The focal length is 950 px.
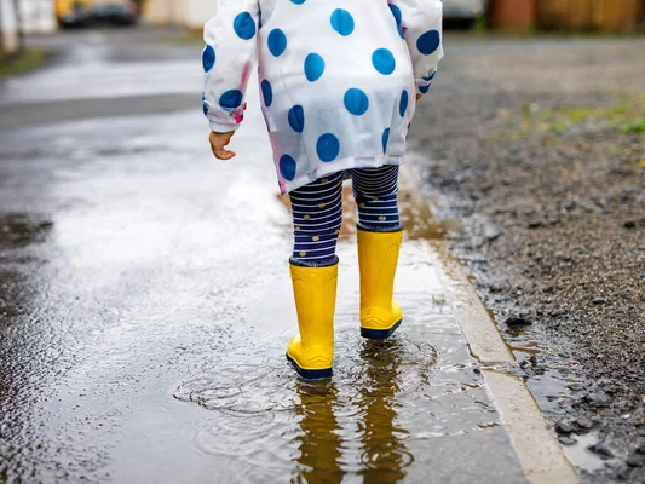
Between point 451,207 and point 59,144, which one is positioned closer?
point 451,207

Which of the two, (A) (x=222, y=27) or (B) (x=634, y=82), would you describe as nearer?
(A) (x=222, y=27)

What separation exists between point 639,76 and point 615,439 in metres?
9.88

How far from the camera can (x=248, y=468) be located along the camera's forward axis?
8.66 ft

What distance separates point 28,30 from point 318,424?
40.1m

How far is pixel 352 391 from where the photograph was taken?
312 cm

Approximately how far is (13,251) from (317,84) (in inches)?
114

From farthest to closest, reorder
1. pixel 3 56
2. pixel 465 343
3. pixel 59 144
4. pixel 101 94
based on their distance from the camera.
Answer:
pixel 3 56
pixel 101 94
pixel 59 144
pixel 465 343

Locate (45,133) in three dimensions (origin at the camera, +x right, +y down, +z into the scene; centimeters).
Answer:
(-284, -111, 979)

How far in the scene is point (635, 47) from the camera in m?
16.8

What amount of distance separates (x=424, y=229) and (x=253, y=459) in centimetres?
278

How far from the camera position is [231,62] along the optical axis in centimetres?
298

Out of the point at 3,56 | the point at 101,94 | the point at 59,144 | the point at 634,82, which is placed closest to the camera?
the point at 59,144

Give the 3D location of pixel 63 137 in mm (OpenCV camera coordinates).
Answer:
(-2566, -1037, 9457)

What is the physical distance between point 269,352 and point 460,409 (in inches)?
33.5

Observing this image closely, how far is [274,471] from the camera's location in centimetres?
263

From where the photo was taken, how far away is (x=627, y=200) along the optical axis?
530 centimetres

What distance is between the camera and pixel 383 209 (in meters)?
3.42

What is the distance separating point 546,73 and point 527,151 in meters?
6.44

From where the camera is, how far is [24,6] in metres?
39.5

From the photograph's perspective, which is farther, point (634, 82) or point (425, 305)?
point (634, 82)

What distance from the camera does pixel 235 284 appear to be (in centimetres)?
439

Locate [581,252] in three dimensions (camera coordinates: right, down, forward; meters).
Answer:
(1.23, 0.05, 4.49)
